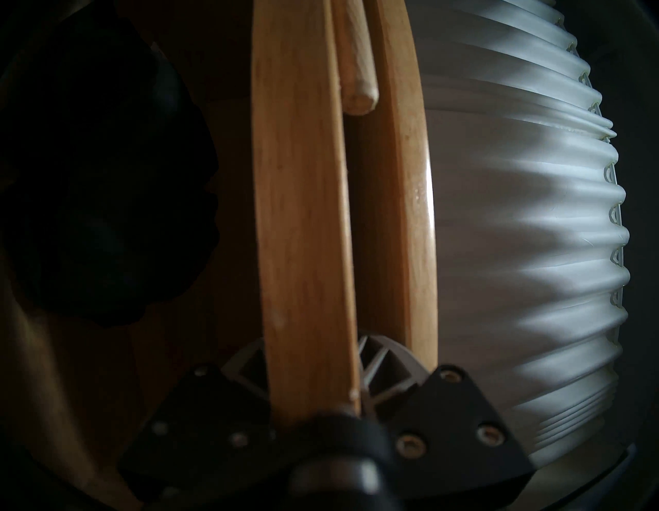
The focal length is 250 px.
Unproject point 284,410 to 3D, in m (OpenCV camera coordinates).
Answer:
(-0.010, 0.037, 0.055)

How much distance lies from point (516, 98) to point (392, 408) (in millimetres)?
1464

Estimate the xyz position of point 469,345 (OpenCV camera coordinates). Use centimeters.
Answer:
(60.1, 38.6, 98.7)

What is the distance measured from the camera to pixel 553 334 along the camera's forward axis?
105.2 cm

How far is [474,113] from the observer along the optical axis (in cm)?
96.4

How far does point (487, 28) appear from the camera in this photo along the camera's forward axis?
0.943 m

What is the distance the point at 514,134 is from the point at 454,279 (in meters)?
0.726

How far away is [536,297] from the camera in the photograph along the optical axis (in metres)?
1.045

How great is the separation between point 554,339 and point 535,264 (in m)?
0.414

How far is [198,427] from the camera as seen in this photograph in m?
0.055

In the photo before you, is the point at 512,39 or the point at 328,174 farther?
the point at 512,39

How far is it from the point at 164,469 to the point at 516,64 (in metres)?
1.641

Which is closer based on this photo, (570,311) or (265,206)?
(265,206)

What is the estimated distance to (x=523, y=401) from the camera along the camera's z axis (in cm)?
101.8

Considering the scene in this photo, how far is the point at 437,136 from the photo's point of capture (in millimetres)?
964

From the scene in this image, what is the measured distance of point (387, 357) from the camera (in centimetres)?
8.5

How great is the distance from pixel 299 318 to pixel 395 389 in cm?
4.0

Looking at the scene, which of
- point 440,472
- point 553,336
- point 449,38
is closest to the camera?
point 440,472

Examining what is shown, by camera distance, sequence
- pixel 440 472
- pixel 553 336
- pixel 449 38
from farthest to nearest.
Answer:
pixel 553 336, pixel 449 38, pixel 440 472

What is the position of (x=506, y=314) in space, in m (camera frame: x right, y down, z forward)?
(0.802, 0.274, 1.023)

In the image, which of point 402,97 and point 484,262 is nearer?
point 402,97

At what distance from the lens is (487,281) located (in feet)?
3.328

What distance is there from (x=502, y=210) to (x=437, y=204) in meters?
0.321
